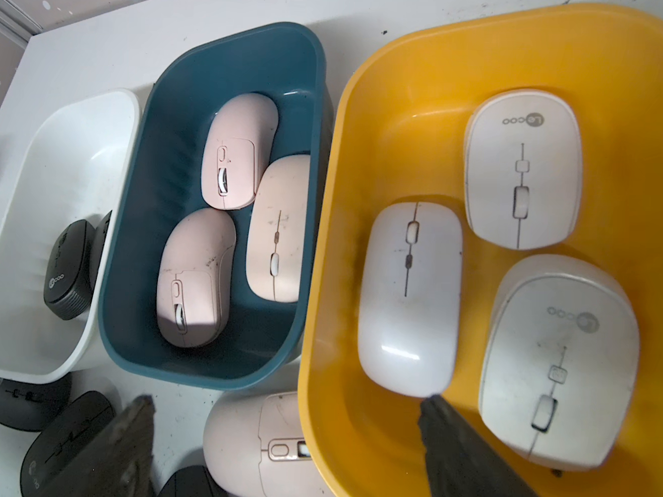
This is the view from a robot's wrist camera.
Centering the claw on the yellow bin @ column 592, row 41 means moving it 15.9 cm right and 8.7 cm up.
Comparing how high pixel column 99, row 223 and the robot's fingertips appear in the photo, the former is higher.
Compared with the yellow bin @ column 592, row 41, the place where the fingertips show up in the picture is lower.
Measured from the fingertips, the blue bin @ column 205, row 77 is 28.1 cm away.
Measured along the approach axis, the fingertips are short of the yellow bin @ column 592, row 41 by 13.8 cm.
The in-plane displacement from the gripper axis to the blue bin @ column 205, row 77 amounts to 7.7 cm left and 5.8 cm up.
